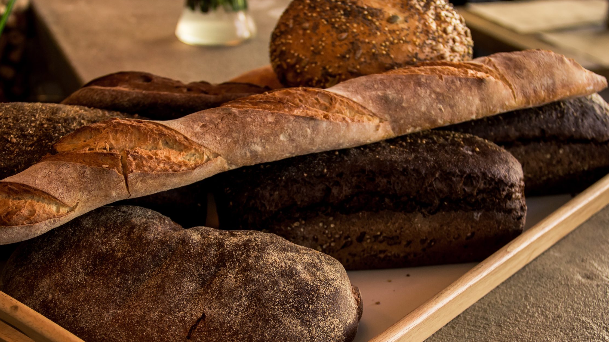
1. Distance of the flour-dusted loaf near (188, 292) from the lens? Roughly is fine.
Approx. 65cm
